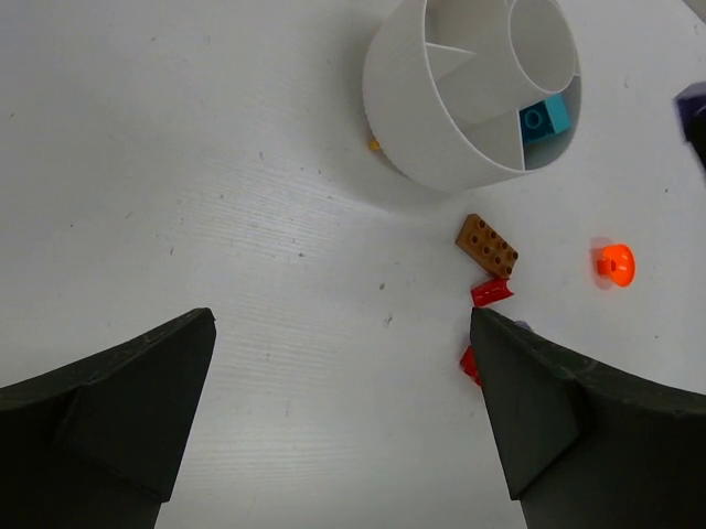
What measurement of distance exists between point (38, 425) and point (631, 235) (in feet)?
1.912

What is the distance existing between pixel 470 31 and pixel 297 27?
0.124 m

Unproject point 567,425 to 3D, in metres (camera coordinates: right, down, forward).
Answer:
(0.041, 0.030, 0.083)

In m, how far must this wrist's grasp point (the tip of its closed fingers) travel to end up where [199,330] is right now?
0.046

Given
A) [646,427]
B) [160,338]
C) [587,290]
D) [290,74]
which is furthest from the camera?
[587,290]

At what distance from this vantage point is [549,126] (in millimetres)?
304

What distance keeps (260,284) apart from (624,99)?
497 millimetres

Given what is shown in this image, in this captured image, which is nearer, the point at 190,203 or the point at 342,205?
the point at 190,203

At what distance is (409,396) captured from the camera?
13.53 inches

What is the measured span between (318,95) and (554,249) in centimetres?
28.1

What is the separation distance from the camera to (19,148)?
0.228 m

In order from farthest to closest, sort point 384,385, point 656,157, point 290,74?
point 656,157, point 384,385, point 290,74

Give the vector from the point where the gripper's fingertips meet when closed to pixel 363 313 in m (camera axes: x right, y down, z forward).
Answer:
(0.011, 0.016, 0.177)

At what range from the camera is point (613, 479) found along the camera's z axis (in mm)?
68

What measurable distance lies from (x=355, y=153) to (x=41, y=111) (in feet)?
0.645

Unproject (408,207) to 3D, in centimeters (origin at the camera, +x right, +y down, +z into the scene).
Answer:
(4.3, -5.1, 35.1)

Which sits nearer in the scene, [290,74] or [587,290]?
[290,74]

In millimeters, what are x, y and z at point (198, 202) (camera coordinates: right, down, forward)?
(-100, -43, 271)

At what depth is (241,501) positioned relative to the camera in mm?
276

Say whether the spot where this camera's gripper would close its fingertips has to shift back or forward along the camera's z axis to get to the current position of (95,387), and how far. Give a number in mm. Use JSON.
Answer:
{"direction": "back", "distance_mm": 66}

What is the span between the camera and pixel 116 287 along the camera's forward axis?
0.247 meters

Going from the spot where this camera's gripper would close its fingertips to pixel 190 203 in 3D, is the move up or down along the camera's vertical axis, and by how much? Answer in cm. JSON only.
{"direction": "up", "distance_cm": 5.8}

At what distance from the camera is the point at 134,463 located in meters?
0.098

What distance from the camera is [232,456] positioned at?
10.82 inches

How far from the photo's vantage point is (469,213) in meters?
0.383

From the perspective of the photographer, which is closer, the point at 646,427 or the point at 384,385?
the point at 646,427

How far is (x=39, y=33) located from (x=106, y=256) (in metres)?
0.126
